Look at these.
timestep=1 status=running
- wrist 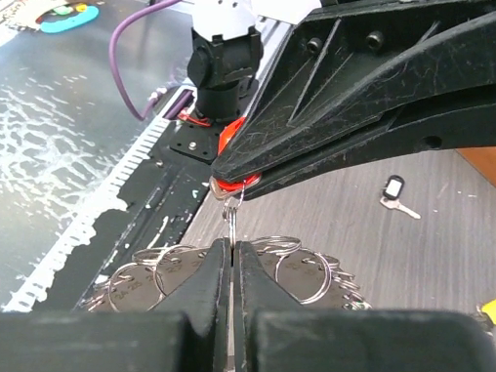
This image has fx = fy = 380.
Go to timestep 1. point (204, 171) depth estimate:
20.7 inches.
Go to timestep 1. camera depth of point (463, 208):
20.4 inches.
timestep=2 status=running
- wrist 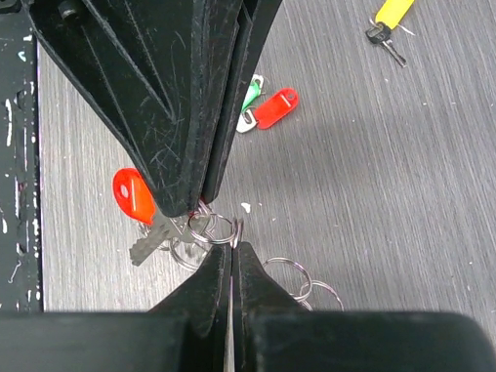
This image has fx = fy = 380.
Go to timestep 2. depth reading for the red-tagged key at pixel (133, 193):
6.0 inches.
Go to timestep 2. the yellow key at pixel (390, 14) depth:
15.3 inches.
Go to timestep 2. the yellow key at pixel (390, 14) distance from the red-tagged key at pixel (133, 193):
13.7 inches.
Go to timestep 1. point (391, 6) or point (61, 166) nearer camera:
Point (391, 6).
